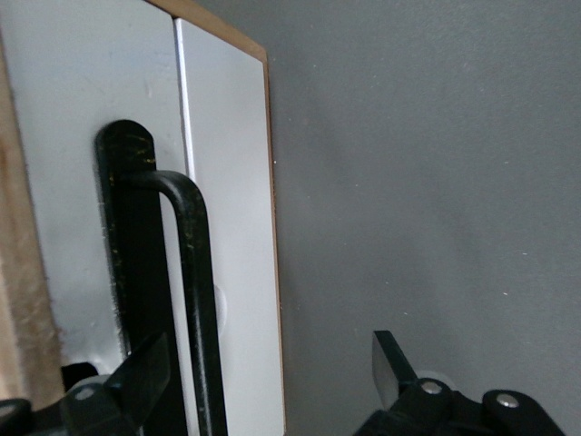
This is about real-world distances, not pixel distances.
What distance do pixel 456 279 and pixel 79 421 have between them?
24.9 centimetres

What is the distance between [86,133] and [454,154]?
0.740 feet

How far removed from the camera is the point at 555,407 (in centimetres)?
25.9

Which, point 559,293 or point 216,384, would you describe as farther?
point 559,293

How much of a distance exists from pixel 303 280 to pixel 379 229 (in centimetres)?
8.0

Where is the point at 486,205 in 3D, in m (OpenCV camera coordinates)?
(0.137, -0.011, 0.248)

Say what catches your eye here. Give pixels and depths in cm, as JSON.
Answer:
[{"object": "black bar handle", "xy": [192, 291], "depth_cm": 14.0}]

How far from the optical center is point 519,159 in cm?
23.6

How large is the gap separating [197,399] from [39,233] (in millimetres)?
91

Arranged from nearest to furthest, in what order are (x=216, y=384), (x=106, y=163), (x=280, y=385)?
(x=106, y=163), (x=216, y=384), (x=280, y=385)

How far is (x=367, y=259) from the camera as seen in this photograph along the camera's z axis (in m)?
0.284

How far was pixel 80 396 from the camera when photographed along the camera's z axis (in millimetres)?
103

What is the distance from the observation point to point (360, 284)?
290mm

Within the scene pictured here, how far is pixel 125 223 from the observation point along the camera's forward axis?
0.466 feet

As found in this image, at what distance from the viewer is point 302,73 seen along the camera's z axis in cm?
27.1

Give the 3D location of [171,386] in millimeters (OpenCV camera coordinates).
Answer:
(-59, 80, 169)

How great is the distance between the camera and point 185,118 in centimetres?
18.0

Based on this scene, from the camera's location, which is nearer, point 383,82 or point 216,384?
point 216,384
